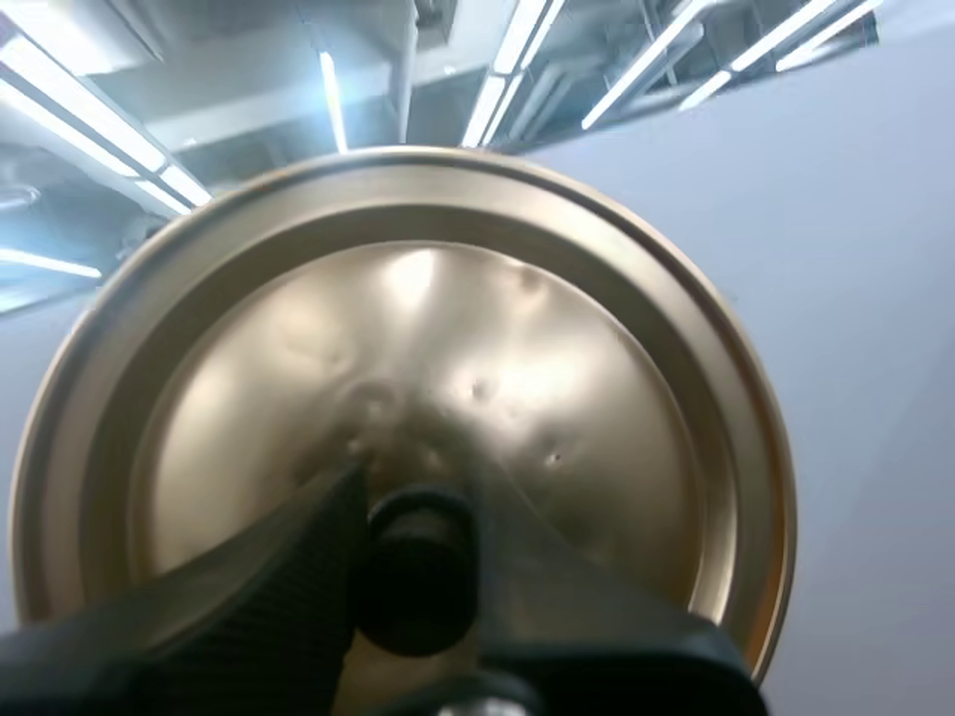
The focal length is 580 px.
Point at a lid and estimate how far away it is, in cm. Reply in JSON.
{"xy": [429, 312], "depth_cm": 14.4}
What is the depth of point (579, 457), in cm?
14.5
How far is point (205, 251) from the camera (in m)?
0.138
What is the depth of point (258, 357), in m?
0.142
